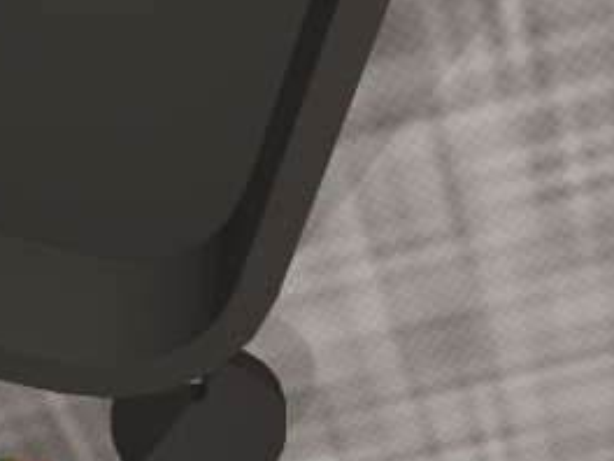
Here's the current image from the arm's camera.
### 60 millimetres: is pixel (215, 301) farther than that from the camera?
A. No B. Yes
B

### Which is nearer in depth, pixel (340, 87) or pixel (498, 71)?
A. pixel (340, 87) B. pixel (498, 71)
A

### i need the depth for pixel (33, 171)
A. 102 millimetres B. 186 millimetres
A

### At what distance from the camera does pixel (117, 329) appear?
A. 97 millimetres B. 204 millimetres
A

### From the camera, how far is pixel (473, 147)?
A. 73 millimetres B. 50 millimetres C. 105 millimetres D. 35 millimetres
C

